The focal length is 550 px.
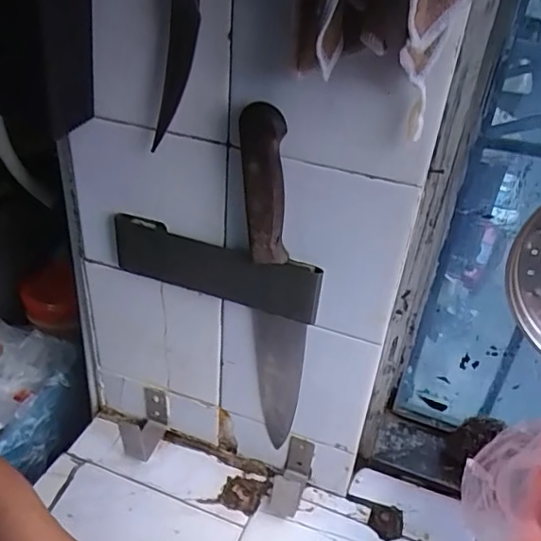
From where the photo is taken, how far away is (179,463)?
2.051 feet

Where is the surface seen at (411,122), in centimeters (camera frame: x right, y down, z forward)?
(9.3, -9.7, 36.1)

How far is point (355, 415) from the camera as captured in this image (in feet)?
1.772

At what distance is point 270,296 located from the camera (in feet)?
1.569

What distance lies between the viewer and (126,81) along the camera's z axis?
43.5 cm

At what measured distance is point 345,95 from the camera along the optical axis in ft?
1.205

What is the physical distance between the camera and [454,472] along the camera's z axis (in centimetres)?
61.6

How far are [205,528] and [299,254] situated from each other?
31.3 cm

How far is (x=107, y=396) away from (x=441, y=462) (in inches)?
15.73

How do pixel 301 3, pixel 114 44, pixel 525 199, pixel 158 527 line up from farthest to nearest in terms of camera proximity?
pixel 158 527 → pixel 525 199 → pixel 114 44 → pixel 301 3

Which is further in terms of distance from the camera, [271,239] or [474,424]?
[474,424]

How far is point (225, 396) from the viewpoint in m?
0.589

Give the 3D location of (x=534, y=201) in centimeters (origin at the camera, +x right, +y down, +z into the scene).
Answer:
(23.7, -6.1, 49.2)

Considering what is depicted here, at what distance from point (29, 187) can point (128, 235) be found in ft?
0.742

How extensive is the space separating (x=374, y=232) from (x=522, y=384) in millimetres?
299

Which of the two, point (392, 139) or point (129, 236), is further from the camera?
point (129, 236)

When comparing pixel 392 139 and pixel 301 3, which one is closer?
pixel 301 3

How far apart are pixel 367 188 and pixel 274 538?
375 mm

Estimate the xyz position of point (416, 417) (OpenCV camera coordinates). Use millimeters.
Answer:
(179, 180, 672)

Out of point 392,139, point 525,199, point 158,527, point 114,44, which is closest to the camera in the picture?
point 392,139

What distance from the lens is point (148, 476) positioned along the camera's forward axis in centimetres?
60.9

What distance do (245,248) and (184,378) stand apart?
0.189 meters

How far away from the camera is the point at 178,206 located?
0.475 metres
